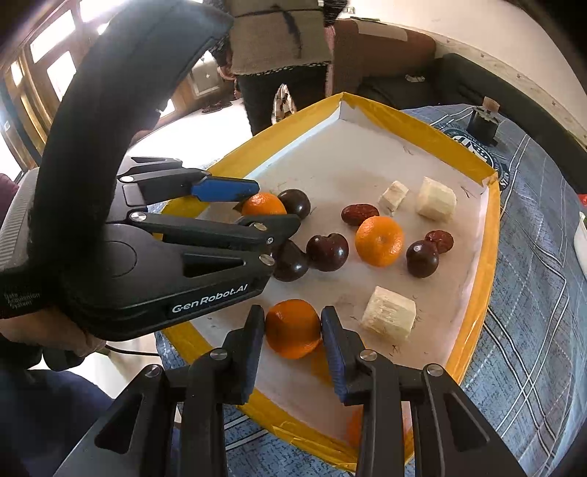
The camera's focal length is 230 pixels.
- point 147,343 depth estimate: 0.877 m
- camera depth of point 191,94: 2.080 m
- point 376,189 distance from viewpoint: 0.205 m
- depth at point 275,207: 0.158 m
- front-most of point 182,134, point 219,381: point 219,381
